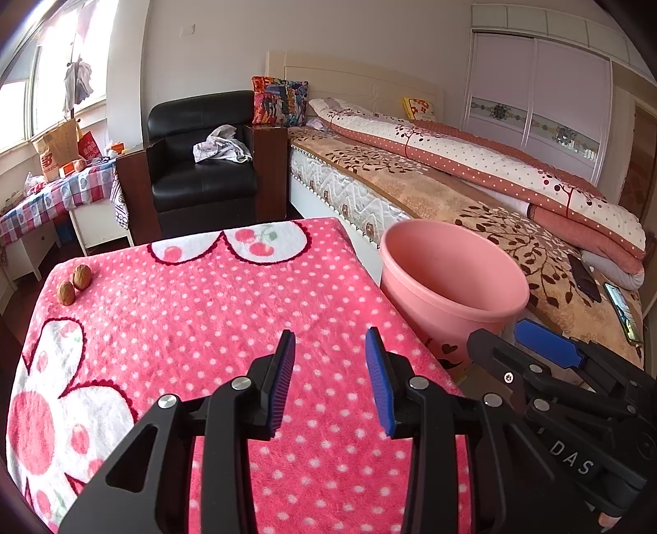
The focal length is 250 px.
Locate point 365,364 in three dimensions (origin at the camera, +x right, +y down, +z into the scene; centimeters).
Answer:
(3.2, 8.3, 21.5)

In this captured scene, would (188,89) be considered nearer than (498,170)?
No

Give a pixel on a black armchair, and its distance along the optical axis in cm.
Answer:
(201, 164), 115.8 cm

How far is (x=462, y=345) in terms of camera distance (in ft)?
0.860

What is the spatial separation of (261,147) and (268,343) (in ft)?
3.807

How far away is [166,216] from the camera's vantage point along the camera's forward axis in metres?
1.077

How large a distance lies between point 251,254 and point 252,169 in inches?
40.12

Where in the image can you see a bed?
(431, 180)

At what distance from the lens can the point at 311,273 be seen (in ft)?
1.024

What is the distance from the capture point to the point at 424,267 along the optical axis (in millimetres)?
431

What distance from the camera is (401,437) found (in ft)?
0.215

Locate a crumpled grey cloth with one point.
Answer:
[221,146]

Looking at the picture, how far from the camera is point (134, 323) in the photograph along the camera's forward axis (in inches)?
8.49

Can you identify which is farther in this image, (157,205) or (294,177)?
(294,177)

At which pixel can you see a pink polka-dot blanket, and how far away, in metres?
[230, 312], 0.252 metres

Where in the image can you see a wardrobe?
[538,98]

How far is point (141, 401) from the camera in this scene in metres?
0.152

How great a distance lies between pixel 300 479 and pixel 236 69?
2.057 meters

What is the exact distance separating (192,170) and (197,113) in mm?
535

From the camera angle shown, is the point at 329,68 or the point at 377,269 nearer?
the point at 377,269

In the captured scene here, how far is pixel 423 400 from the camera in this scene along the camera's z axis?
2.71 inches

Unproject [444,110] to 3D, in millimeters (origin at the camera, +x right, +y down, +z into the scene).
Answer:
(1224, -1714, 2106)
